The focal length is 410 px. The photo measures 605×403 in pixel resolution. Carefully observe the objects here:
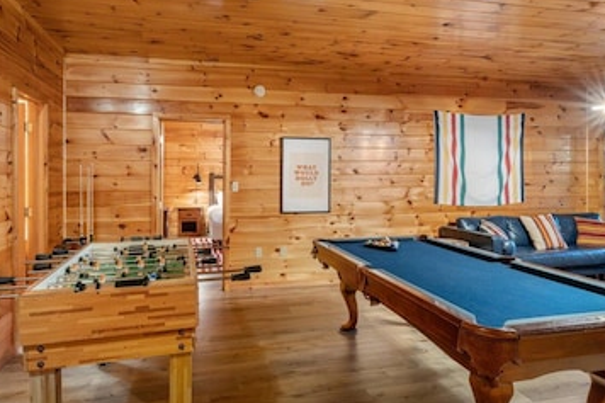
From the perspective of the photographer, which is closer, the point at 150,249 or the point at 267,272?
the point at 150,249

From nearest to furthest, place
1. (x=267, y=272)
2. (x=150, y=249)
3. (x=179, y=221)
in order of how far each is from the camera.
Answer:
(x=150, y=249), (x=267, y=272), (x=179, y=221)

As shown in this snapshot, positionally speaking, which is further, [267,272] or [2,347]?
[267,272]

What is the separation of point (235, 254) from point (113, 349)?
3029 millimetres

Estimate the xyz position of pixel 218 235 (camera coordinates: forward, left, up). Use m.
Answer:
(6.60, 1.40, -0.52)

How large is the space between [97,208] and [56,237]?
0.52 m

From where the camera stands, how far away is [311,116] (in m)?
4.86

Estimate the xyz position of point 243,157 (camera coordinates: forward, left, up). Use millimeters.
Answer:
(4676, 705, 531)

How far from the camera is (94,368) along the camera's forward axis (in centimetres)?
283

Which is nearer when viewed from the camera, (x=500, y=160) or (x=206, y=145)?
(x=500, y=160)

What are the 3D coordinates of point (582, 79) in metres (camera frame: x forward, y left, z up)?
(5.40, -3.52, 1.59)

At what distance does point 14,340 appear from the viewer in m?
2.94

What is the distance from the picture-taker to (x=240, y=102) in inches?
180

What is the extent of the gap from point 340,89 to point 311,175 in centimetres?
111

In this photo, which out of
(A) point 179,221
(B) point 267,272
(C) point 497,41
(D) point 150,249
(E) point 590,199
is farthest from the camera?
(A) point 179,221

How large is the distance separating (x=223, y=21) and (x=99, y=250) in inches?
77.9

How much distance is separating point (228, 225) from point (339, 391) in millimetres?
2510

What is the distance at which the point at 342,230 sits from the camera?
16.8ft

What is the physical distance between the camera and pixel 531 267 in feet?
8.89

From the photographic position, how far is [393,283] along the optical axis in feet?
7.47

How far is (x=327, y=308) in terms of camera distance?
4.14m

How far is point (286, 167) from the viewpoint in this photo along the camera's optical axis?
483 centimetres

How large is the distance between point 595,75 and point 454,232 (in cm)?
293
